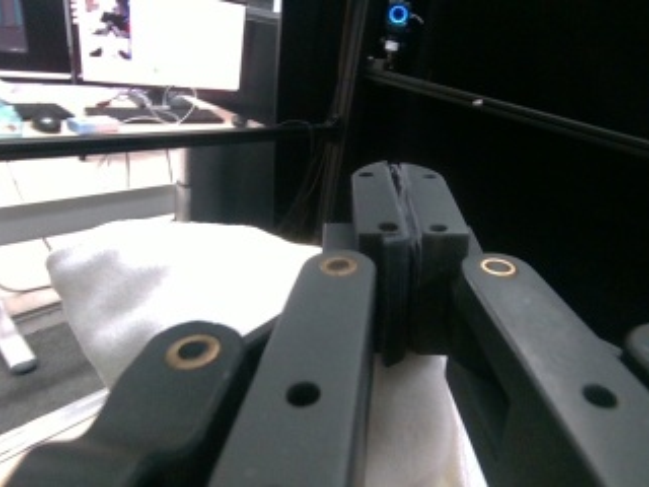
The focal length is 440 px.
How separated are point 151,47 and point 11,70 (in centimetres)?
44.0

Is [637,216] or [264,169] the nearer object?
[637,216]

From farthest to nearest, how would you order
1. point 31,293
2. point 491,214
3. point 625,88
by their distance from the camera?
point 31,293
point 491,214
point 625,88

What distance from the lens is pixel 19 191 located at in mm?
1745

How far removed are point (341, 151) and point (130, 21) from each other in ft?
2.835

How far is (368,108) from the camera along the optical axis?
1709 mm

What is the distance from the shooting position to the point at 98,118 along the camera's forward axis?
4.828ft

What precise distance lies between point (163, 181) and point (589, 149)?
1.775 meters

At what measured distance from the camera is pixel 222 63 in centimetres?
188.7

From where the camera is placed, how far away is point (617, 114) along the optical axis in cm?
117.3

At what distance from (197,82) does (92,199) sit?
0.642 m

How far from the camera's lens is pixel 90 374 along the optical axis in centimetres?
152.1

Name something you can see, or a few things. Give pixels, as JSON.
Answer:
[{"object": "cloth", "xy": [187, 279]}]

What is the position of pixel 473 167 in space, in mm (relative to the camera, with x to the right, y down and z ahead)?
(516, -263, 1481)

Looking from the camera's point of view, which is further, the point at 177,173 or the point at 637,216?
the point at 177,173

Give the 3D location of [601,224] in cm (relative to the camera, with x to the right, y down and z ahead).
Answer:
(83.5, -5.8, 125.4)

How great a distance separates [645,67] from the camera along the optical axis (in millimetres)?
1109

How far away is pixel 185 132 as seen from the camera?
50.25 inches
